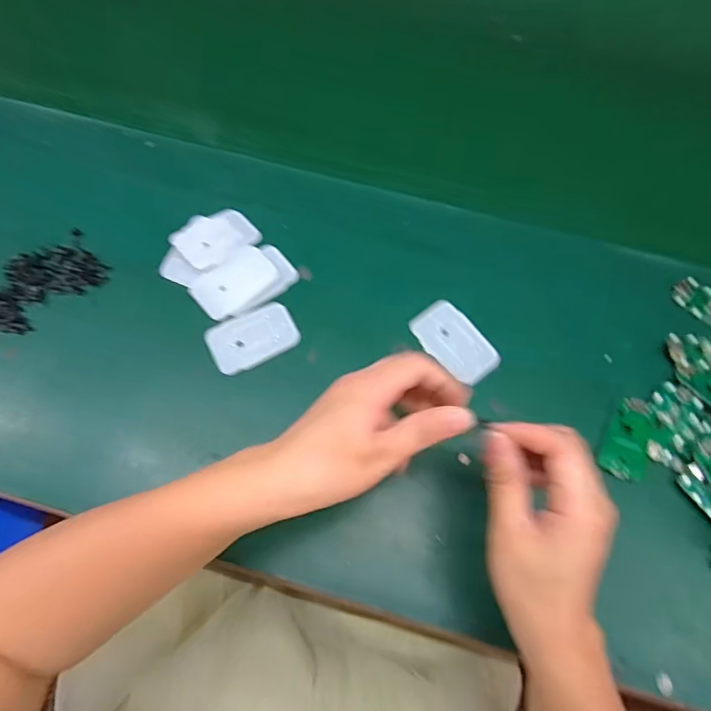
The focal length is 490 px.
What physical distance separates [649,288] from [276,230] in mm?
329

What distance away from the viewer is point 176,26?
4.499 ft

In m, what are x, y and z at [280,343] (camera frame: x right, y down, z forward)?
(-0.061, -0.010, 0.402)

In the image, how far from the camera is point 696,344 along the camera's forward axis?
1.363 ft

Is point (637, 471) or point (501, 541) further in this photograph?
point (637, 471)

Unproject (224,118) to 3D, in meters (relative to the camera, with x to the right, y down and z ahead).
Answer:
(-0.399, -0.719, 1.503)

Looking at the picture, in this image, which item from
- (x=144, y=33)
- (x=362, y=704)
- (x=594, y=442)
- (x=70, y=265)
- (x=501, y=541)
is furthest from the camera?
(x=144, y=33)

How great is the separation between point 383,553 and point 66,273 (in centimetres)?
35.1

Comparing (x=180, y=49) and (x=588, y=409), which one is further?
(x=180, y=49)

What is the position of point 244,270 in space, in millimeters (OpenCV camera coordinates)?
(-95, -72, 420)

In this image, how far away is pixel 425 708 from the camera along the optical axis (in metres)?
0.347

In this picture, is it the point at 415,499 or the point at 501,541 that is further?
the point at 415,499

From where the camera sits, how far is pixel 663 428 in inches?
15.13

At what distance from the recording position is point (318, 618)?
1.422 ft

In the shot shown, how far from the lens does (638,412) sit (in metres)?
0.390

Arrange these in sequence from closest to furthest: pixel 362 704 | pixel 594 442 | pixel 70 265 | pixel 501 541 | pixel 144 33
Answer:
1. pixel 501 541
2. pixel 362 704
3. pixel 594 442
4. pixel 70 265
5. pixel 144 33

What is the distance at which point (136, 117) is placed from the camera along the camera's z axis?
1438 millimetres

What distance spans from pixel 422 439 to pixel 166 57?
1563 mm

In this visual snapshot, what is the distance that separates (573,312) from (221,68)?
141.5 centimetres

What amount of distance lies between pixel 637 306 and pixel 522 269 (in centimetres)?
10.5

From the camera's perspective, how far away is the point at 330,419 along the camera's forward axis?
0.261 metres

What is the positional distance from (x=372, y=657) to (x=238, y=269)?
1.113ft

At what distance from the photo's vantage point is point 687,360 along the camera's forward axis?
1.327 feet
